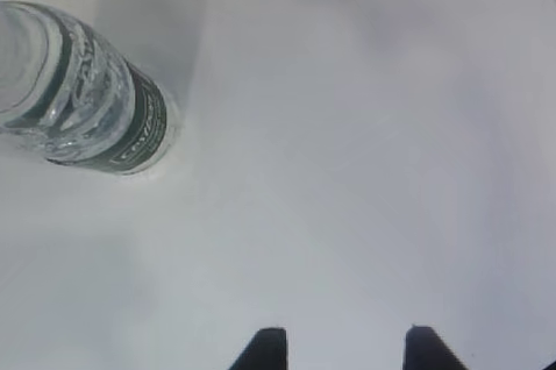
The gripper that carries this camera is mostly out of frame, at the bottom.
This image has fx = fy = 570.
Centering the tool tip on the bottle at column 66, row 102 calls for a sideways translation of 11 cm to the left.
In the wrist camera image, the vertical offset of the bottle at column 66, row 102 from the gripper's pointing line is 3 cm up.
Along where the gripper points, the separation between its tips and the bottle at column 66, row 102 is 13 cm.
